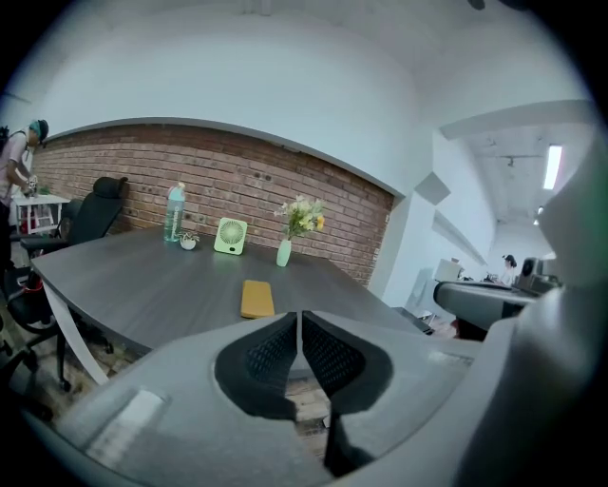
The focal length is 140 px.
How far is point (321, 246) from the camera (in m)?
1.063
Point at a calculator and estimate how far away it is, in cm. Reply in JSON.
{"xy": [257, 298], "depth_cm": 34.4}
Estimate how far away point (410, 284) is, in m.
1.160
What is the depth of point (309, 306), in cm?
39.9
